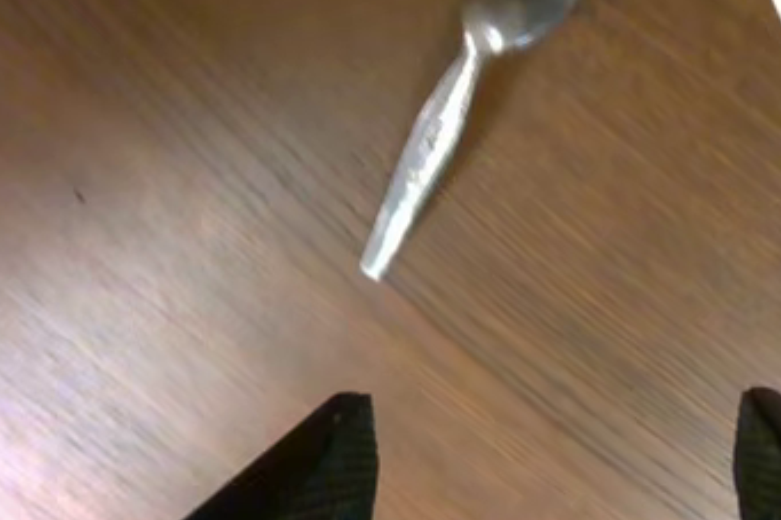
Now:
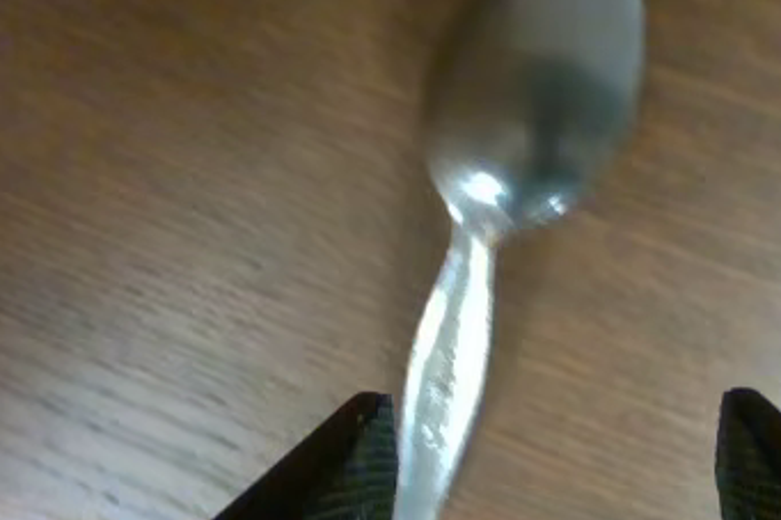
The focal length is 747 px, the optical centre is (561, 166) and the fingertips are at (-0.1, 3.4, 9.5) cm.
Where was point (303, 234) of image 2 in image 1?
[384, 38]
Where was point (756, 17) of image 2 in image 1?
out of view
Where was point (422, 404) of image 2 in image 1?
[412, 154]
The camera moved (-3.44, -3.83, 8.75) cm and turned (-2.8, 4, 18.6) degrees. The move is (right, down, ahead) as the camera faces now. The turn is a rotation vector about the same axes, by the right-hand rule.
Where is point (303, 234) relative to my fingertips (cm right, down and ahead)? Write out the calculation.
Match in image 1: (384, 38)
Lens distortion: small
Without the rotation = (384, 38) rotated by (2.8, -4, -18.6) degrees = (288, 71)
Shift in y = 71 - 234 = -163 px
Pixels from centre = 71 - 166 = -95 px
Depth = (focal length * move down - pixels from centre * move ahead) / shift = (747 * (-3.83) - (-95) * 8.75) / (-163) = (-2861.01 - (-831.25)) / (-163) = -2029.76 / (-163) = 12.5 cm
Right of the camera = (x - centre x) * depth / focal length = (303 - 561) * 12.5 / 747 = -4.3 cm
Down from the camera = (y - centre y) * depth / focal length = (234 - 166) * 12.5 / 747 = 1.1 cm
From the fingertips = (right, down, depth) - fingertips = (-4.3, 1.1, 12.5) - (-0.1, 3.4, 9.5) = (-4.2, -2.3, 3.0) cm
Would the fingertips close on that exact spot? no
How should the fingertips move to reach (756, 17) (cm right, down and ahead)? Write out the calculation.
Match in image 1: out of view, so can't triangulate
Estimated depth ≈ 10.6 cm
Right of the camera = (x - centre x) * depth / focal length = (756 - 561) * 10.6 / 747 = 2.8 cm
Down from the camera = (y - centre y) * depth / focal length = (17 - 166) * 10.6 / 747 = -2.1 cm
From the fingertips = (right, down, depth) - fingertips = (2.8, -2.1, 10.6) - (-0.1, 3.4, 9.5) = (2.9, -5.5, 1.1) cm
Would the fingertips close on that exact spot? no
